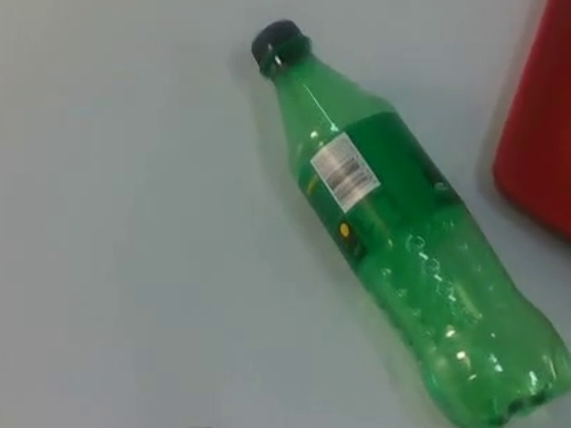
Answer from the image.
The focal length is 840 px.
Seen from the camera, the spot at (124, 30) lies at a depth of 19.0 in.
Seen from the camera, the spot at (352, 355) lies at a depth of 16.0 in.
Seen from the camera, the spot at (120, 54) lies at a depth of 18.7 in.
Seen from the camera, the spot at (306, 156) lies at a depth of 16.1 in.
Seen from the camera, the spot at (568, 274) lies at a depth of 17.6 in.
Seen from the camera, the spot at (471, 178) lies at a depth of 18.4 in.
